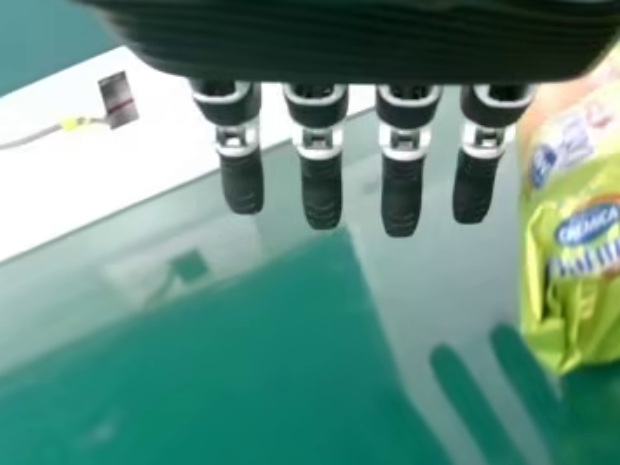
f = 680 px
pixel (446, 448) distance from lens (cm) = 14.4
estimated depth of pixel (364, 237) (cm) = 24.5
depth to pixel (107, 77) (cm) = 38.6
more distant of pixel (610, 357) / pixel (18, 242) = pixel (18, 242)
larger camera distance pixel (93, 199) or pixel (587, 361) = pixel (93, 199)
